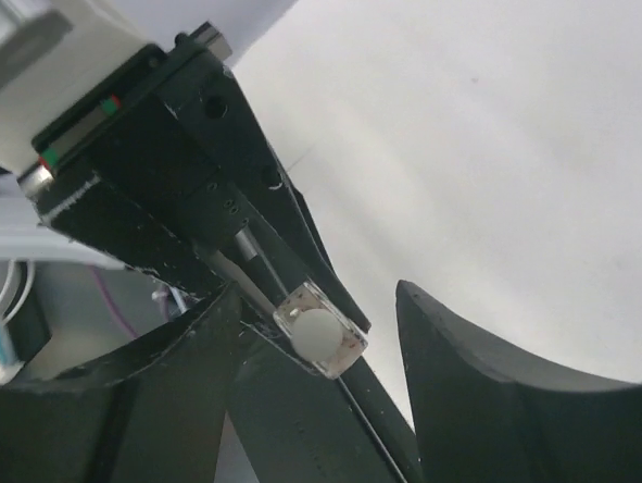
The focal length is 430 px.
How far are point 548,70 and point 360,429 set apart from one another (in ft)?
1.287

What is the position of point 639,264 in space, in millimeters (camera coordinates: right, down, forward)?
(256, 19, 337)

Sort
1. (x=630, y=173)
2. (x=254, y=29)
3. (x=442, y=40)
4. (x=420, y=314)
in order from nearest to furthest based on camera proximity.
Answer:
(x=420, y=314) < (x=630, y=173) < (x=442, y=40) < (x=254, y=29)

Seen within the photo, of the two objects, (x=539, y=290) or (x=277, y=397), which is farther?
(x=277, y=397)

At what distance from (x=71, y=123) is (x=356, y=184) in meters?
0.367

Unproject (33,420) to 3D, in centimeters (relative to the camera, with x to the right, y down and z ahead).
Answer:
(-3.1, 1.9, 4.6)

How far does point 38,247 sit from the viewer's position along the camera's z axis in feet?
1.217

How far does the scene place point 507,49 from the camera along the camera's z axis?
43.2 centimetres

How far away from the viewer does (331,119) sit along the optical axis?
512 mm

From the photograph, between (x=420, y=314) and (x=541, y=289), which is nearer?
(x=420, y=314)

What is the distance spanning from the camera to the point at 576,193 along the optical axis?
14.59 inches

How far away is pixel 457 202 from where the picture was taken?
41.7 cm

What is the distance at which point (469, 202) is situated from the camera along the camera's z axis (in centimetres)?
41.1

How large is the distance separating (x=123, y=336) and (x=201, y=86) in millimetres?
538

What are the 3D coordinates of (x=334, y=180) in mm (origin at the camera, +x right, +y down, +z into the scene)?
(15, -71, 491)

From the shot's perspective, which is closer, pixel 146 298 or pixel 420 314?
pixel 420 314

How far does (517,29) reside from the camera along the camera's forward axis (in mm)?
432

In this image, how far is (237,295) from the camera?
0.142m

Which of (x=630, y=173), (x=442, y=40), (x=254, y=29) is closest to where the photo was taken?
(x=630, y=173)

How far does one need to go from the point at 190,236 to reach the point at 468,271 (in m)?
0.304

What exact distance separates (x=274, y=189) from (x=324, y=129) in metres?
0.376

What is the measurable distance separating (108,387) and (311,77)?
53.7cm

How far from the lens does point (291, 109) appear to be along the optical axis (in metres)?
0.547
